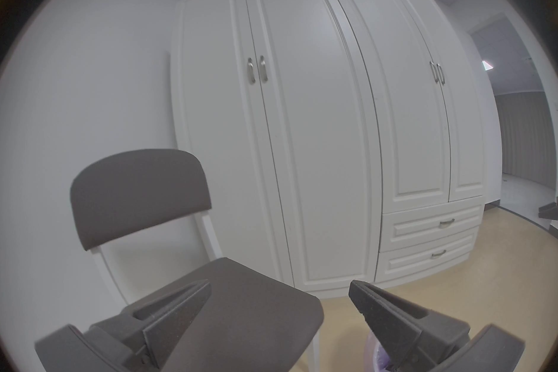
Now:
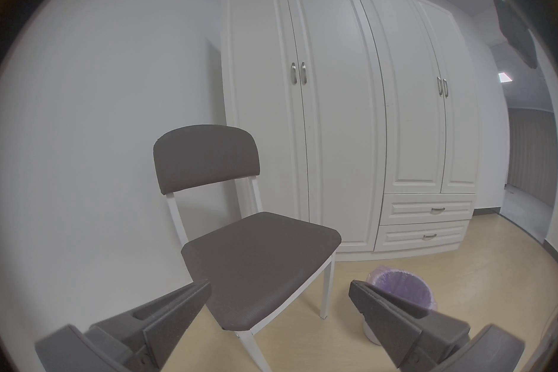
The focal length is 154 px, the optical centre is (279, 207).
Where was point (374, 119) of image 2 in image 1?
[361, 118]
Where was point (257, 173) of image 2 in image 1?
[209, 207]
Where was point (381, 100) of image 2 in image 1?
[367, 93]
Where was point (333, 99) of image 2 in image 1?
[304, 98]
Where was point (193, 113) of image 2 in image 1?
[145, 135]
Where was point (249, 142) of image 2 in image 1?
[195, 168]
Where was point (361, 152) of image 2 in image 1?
[348, 163]
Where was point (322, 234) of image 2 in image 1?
[292, 308]
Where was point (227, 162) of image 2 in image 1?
[159, 199]
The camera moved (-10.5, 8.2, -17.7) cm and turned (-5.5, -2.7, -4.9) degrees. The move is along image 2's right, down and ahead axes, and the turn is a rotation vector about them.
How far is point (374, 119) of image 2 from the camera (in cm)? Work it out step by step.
Match in image 1: (361, 118)
Lens distortion: too large to triangulate
Depth ≈ 59.2 cm
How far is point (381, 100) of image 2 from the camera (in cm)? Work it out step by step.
Match in image 1: (367, 93)
Lens distortion: too large to triangulate
Depth ≈ 55.1 cm
